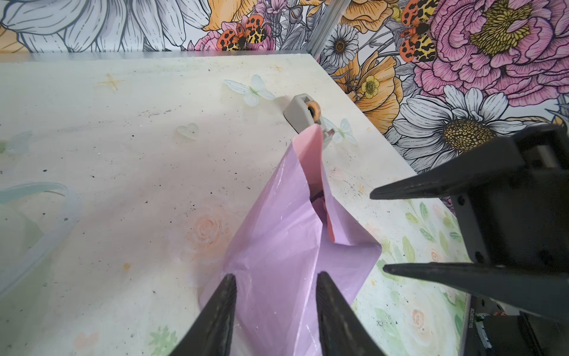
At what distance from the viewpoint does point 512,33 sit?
0.428m

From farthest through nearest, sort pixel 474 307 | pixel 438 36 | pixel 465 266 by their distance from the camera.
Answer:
pixel 438 36, pixel 474 307, pixel 465 266

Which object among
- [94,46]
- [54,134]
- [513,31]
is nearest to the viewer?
[54,134]

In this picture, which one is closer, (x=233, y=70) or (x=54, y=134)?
(x=54, y=134)

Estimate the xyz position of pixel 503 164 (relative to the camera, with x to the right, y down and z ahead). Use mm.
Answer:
(128, -3, 113)

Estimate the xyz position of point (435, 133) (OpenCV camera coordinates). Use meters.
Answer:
(0.461, -0.101, 0.581)

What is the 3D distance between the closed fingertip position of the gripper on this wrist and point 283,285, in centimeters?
3.3

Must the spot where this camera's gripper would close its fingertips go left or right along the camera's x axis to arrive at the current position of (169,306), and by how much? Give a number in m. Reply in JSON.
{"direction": "left", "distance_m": 0.114}

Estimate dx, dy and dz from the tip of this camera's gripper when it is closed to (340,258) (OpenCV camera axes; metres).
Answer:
(0.050, 0.012, 0.061)

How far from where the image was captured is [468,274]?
110 mm

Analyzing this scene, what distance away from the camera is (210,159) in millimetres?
322

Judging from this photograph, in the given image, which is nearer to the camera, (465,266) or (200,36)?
(465,266)

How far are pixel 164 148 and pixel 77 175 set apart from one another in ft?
0.328

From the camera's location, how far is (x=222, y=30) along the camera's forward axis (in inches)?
18.69

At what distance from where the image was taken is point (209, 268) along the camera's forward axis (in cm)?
24.4

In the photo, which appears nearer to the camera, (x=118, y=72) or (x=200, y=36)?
(x=118, y=72)

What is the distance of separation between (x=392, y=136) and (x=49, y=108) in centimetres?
79.3

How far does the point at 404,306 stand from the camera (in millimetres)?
335

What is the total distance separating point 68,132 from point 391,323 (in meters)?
0.521

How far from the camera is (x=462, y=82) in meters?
0.506

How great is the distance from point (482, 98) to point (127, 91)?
76.7 cm

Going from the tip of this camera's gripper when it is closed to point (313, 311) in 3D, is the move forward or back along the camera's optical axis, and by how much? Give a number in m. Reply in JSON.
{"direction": "forward", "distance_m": 0.038}

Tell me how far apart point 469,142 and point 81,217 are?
0.805m

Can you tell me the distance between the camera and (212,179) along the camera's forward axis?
305 millimetres

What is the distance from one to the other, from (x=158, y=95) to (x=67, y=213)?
20.7cm

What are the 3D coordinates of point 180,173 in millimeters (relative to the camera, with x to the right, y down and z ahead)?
(-139, 4, 289)

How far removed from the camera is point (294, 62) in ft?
2.003
